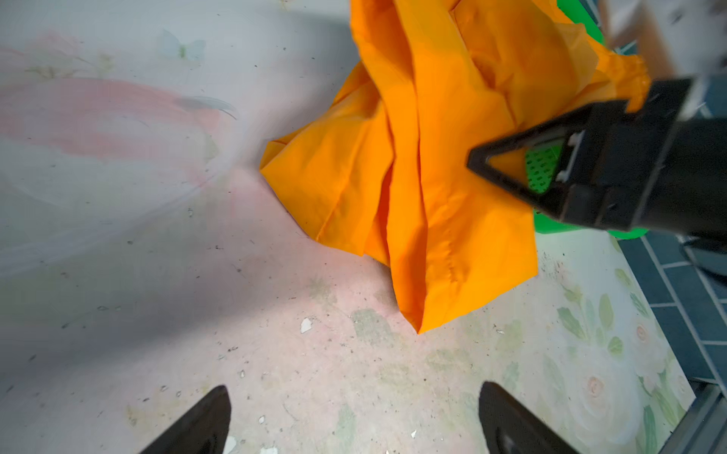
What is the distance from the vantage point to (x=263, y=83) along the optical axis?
0.28m

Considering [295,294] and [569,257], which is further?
[569,257]

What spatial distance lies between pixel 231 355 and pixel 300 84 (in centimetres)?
27.3

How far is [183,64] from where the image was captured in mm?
252

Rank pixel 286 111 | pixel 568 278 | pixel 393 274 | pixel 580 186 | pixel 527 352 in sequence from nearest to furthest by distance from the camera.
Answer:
pixel 580 186
pixel 393 274
pixel 286 111
pixel 527 352
pixel 568 278

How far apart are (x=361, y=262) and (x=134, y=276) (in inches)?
7.43

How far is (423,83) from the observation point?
0.18 m

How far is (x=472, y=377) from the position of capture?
274 mm

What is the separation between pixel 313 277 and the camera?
0.24m

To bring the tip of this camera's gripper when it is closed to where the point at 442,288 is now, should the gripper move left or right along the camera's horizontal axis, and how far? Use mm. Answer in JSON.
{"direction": "right", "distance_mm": 74}

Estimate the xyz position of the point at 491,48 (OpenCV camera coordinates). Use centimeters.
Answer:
(10.4, -13.9, 19.2)

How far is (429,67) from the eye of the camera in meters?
0.17

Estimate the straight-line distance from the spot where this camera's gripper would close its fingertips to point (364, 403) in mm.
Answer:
158

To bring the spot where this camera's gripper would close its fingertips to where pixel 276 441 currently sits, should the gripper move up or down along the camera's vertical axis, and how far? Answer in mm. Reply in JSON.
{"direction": "down", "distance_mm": 92}

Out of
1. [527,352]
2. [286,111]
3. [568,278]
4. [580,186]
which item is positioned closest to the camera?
[580,186]

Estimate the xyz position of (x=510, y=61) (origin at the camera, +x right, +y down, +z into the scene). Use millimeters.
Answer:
(115, -127, 187)

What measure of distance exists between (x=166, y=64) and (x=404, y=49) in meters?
0.23

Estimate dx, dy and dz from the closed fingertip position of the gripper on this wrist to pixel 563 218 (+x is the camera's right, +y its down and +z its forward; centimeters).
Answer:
(10.8, -6.4, 3.7)

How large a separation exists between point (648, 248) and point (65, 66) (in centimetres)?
80.1

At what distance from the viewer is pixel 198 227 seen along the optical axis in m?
0.22

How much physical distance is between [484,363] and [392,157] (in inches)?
9.32

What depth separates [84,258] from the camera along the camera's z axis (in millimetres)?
188

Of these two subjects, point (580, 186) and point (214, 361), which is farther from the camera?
point (214, 361)

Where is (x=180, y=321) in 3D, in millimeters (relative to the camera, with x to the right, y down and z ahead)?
(-135, 55, 198)

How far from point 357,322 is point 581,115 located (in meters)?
0.21

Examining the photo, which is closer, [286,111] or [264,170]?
[264,170]

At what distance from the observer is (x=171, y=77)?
0.805ft
